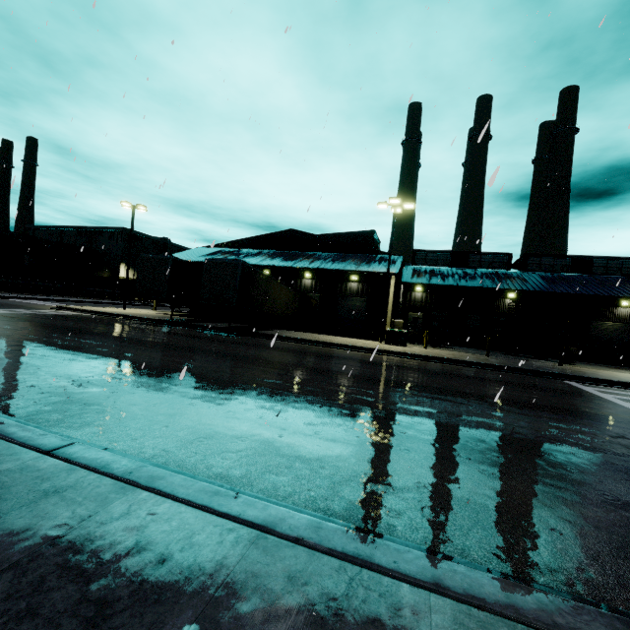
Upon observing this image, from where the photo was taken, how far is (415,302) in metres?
36.0

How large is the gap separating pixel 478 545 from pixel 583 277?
37423mm

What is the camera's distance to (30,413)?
4863 millimetres

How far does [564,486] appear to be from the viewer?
4297 millimetres

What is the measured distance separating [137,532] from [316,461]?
2.40 meters

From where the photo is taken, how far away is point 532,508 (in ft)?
12.1

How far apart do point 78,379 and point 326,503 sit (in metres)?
6.43

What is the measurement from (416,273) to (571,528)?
31871 millimetres

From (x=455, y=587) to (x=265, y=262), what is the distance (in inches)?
1137

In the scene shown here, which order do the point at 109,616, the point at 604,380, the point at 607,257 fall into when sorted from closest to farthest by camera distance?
the point at 109,616 < the point at 604,380 < the point at 607,257

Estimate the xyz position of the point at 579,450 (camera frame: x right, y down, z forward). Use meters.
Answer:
(4.82, 2.47, 5.75)

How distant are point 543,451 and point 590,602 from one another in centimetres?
373

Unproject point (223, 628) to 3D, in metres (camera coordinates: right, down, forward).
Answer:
(-0.50, 1.70, 1.71)

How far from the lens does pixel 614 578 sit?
2.73 meters

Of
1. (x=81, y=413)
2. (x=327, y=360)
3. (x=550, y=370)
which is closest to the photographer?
(x=81, y=413)

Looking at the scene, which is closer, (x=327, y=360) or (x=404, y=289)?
(x=327, y=360)

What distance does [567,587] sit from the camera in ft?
8.45

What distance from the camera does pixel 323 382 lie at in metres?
9.12

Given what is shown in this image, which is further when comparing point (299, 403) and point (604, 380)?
point (604, 380)

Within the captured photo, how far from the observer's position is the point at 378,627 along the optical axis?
5.93 feet

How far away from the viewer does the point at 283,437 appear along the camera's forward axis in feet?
16.3

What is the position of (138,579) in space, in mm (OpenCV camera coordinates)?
(-1096, 1640, 1954)

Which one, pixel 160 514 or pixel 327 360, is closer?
pixel 160 514
